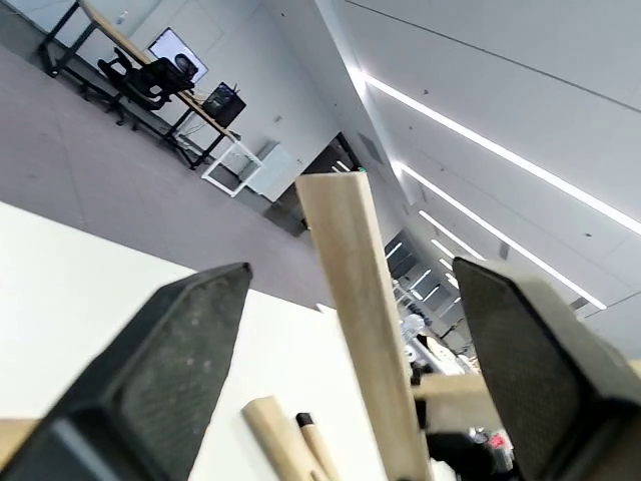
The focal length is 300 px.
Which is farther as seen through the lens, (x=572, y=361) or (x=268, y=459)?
(x=268, y=459)

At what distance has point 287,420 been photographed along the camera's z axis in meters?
0.38

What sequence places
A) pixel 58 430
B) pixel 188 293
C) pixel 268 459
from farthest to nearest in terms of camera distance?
1. pixel 268 459
2. pixel 188 293
3. pixel 58 430

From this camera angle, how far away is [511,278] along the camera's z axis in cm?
6.8

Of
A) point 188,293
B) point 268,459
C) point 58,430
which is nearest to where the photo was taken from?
point 58,430

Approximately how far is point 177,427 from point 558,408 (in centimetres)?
7.1

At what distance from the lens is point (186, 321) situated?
6.4 centimetres

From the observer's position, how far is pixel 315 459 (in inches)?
14.41

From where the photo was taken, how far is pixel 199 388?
0.222 feet

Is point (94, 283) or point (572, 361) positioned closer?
point (572, 361)

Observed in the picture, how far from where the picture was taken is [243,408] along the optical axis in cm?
36.9

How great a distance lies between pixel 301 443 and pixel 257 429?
0.194 feet

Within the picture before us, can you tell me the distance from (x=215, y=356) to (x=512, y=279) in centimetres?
7.3

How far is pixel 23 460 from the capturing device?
1.53 inches

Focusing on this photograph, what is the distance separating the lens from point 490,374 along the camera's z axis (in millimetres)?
76

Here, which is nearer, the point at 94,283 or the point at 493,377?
the point at 493,377

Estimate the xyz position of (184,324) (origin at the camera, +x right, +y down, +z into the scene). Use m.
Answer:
(-0.031, 0.014, 0.063)

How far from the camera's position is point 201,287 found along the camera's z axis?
0.236 ft

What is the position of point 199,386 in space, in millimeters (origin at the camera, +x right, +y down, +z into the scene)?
(-30, 29, 68)

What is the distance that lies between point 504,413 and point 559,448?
0.02 m

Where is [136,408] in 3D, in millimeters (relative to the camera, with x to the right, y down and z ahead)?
(-32, 25, 49)
